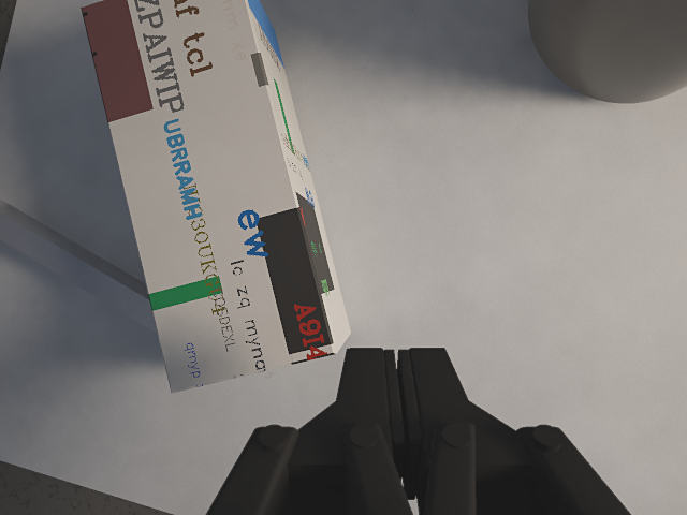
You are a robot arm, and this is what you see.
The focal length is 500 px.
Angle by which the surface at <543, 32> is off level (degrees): 86 deg
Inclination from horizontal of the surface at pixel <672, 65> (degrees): 88 deg
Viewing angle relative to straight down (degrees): 6 deg
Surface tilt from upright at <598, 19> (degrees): 1 deg
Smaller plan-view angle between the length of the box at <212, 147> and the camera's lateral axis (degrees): 76 deg
